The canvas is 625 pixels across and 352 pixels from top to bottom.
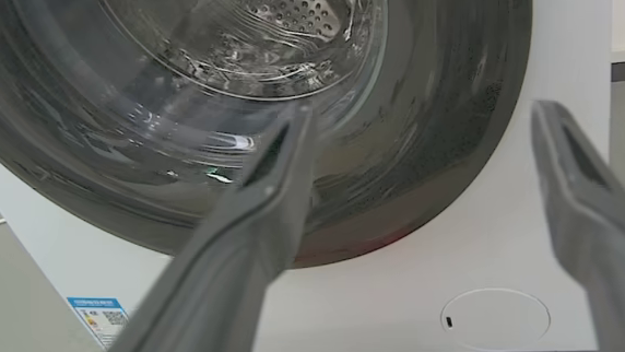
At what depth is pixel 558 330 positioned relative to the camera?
56.4 cm

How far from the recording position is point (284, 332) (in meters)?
0.679

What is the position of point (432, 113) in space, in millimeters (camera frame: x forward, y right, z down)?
(386, 87, -46)

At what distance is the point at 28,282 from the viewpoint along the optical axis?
3.386 ft

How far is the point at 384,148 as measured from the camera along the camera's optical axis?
1.408ft

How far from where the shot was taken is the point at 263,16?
47.0cm

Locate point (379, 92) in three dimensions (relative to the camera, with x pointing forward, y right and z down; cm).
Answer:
(41.0, 5.1, -6.4)

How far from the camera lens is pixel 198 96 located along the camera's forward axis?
1.713 ft

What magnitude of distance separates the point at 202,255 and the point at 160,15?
45.2cm

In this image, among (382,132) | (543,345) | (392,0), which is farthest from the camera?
(543,345)

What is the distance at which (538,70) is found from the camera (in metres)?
0.373

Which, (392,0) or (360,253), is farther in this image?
(360,253)

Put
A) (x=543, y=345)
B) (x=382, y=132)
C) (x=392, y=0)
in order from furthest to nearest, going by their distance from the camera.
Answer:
(x=543, y=345) > (x=382, y=132) > (x=392, y=0)

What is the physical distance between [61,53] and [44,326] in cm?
57.8

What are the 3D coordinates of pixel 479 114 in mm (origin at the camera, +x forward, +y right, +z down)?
(363, 115, -42)

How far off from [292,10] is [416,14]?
0.473 ft

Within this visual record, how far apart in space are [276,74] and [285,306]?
280mm

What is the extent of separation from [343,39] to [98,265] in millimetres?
401

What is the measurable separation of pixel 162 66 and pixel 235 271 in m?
0.465

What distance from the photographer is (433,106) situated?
1.254 feet

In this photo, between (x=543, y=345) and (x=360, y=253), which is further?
(x=543, y=345)

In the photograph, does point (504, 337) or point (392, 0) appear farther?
point (504, 337)

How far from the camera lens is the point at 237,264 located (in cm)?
8.8
